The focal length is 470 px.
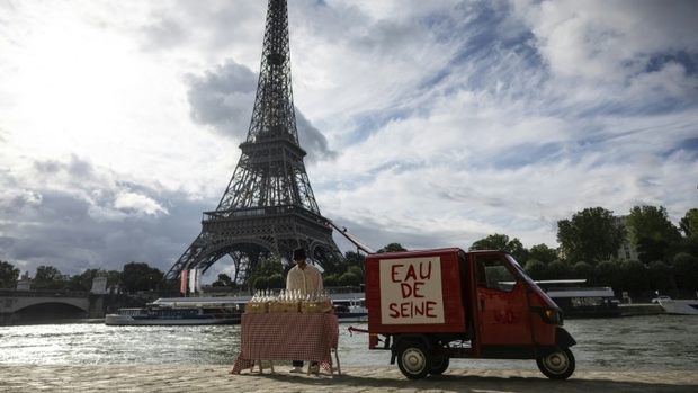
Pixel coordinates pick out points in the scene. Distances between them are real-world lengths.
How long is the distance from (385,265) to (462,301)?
58.9 inches

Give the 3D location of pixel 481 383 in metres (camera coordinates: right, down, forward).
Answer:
(2.05, 2.90, 7.25)

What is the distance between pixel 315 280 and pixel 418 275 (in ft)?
7.17

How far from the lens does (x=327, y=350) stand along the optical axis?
832 cm

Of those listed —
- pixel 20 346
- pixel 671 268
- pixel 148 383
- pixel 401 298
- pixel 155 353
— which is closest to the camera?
pixel 148 383

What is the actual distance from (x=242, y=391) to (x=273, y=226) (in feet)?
202

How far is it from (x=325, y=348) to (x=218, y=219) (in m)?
66.0

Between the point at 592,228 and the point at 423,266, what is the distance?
7966 centimetres

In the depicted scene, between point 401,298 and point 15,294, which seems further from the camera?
point 15,294

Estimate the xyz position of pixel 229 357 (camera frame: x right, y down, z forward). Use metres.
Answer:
(-4.80, 6.45, 18.72)

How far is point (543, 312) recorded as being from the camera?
25.4ft

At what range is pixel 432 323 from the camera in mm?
8180

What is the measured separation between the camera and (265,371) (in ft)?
30.1

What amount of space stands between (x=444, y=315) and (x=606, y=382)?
261cm

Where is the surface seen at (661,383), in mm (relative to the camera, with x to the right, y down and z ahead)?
(4562, 2729, 6824)

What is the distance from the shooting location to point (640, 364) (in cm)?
1381

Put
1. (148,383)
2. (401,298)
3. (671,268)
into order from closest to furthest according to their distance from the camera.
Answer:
(148,383)
(401,298)
(671,268)

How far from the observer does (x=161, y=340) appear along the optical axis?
99.6ft

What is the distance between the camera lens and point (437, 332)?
8148 mm

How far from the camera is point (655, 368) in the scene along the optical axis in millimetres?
12547

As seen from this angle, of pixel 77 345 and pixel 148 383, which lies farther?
pixel 77 345

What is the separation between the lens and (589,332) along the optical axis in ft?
95.5

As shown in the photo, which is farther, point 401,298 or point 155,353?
point 155,353
